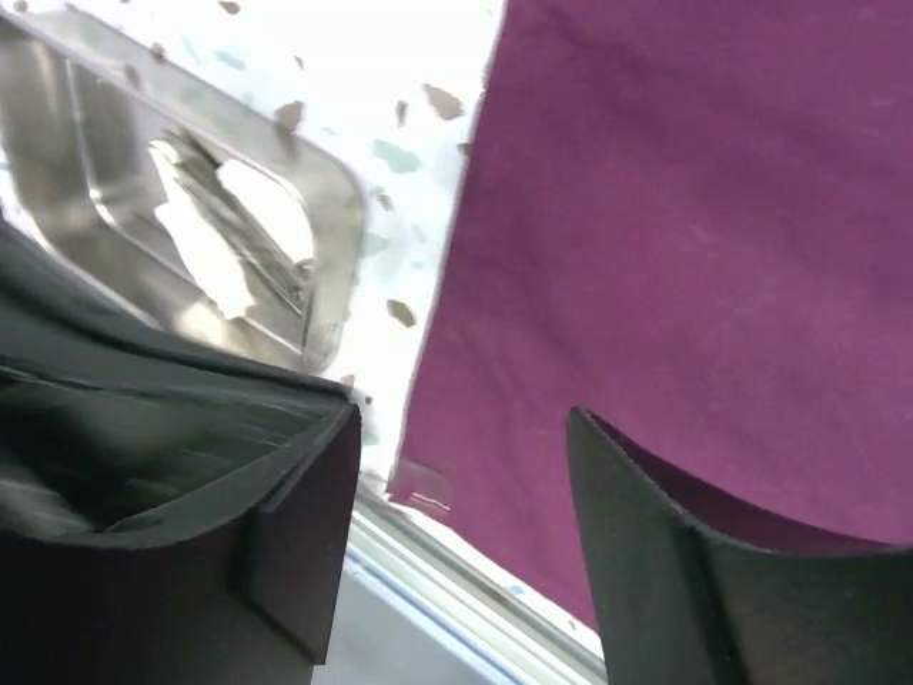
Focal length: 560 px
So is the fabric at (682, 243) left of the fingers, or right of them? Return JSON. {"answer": "right"}
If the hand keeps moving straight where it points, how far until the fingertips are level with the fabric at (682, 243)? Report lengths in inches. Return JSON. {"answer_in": 3.3}
